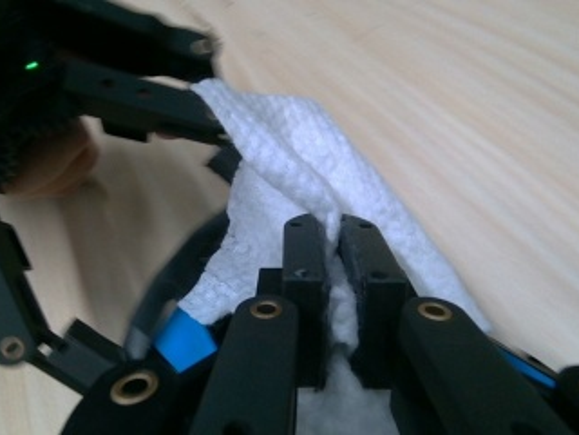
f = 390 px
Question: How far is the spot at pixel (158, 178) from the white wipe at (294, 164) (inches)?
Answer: 4.4 in

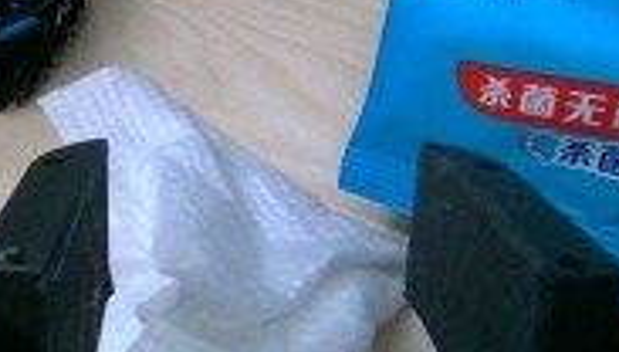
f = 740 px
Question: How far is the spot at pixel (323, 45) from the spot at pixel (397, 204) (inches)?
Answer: 3.2 in

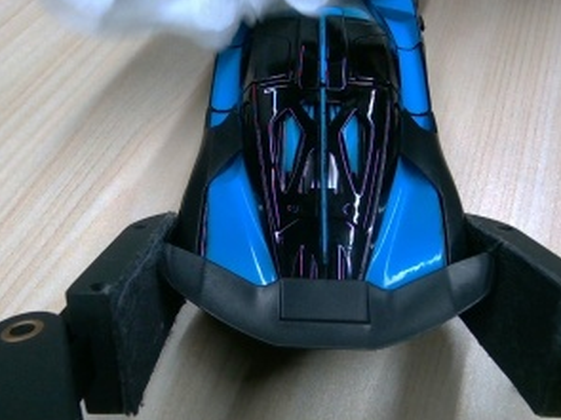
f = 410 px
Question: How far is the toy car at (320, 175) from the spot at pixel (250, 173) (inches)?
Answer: 0.6 in

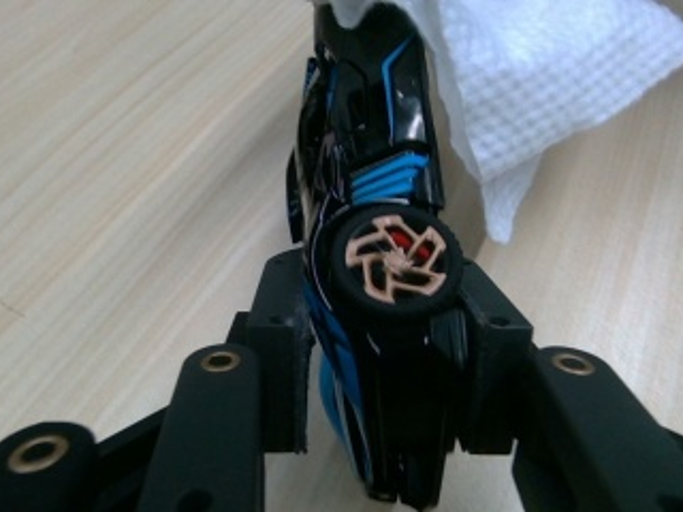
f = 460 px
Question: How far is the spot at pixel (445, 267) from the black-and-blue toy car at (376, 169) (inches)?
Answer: 1.0 in

